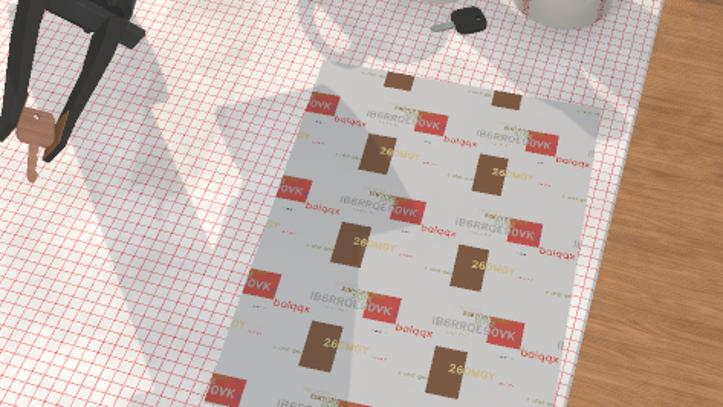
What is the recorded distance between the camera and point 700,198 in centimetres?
193.2

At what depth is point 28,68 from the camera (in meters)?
0.79

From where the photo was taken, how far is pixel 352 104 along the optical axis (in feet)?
3.20

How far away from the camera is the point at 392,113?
3.181 feet

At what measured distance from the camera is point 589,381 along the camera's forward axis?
1749 mm

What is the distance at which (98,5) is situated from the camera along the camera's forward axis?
0.84m

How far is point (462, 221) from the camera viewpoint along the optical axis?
0.91 m

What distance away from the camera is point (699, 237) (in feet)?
6.20

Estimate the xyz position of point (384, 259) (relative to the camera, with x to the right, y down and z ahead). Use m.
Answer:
(0.015, 0.037, 0.892)

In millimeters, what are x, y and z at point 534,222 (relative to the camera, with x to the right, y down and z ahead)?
(118, 13, 911)

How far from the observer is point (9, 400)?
0.83m
